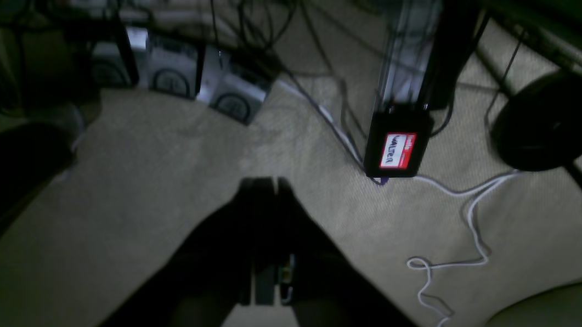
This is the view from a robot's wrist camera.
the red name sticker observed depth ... 56 centimeters
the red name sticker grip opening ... 5 centimeters
